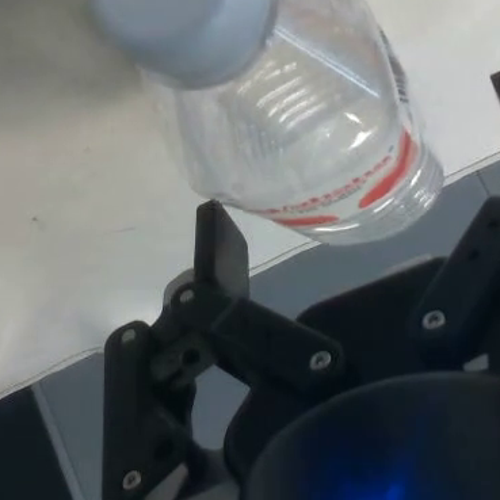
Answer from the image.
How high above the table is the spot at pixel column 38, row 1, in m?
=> It's 0.000 m up.
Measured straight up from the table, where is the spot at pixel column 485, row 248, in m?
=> It's 0.100 m up.
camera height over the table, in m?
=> It's 0.113 m up.
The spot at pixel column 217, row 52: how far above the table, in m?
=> Its height is 0.046 m.
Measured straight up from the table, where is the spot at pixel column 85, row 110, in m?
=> It's 0.000 m up.
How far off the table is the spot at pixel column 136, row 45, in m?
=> It's 0.041 m up.
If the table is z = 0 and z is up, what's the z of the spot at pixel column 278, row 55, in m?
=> Its height is 0.046 m.
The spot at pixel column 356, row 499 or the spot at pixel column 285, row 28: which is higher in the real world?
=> The spot at pixel column 356, row 499 is higher.
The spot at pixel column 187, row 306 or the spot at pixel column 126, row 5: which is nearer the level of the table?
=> It's the spot at pixel column 126, row 5.
